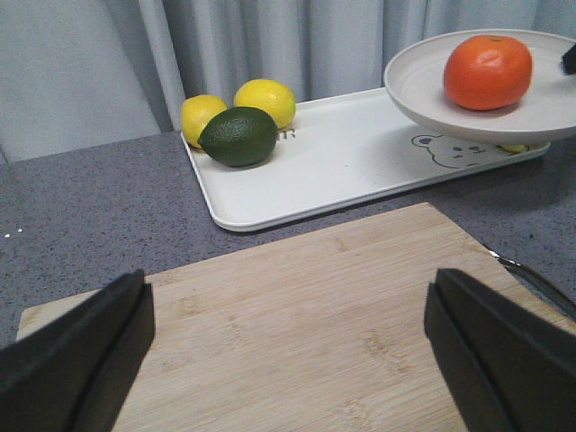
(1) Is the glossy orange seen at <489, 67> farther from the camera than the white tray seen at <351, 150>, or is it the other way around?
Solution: white tray
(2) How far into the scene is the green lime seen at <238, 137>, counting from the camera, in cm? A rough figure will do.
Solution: 46
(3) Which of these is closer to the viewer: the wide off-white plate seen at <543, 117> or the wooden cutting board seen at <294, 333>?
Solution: wooden cutting board
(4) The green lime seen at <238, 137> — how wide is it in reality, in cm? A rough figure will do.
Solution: 7
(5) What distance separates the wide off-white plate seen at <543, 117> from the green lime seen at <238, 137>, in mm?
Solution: 280
